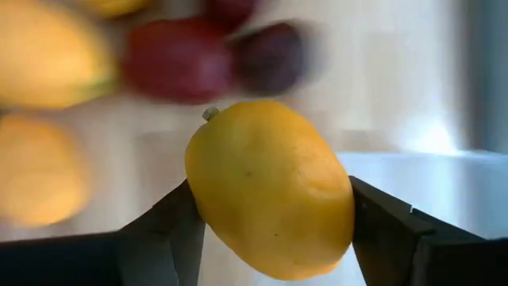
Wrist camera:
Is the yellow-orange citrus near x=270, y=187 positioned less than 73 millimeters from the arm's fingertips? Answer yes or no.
yes
